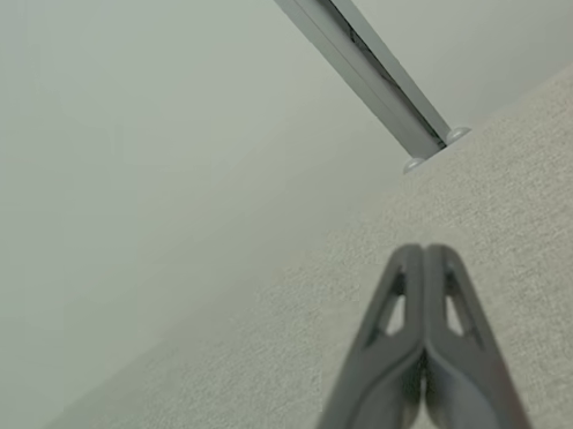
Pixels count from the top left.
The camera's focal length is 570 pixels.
Range to the surface at (x=148, y=241)?
The surface at (x=148, y=241) sits about 34.8 in away.
Depth of the surface at (x=295, y=311) from the viewer?
Maybe 15.2 in.
Which of the two, the surface at (x=210, y=364) or the surface at (x=81, y=163), is further from the camera?
That's the surface at (x=81, y=163).
i need the depth for the surface at (x=448, y=92)
Maybe 26.9 in.
Which lies at a shorter distance from the camera: the surface at (x=233, y=381) or the surface at (x=555, y=261)?
The surface at (x=555, y=261) is closer to the camera.
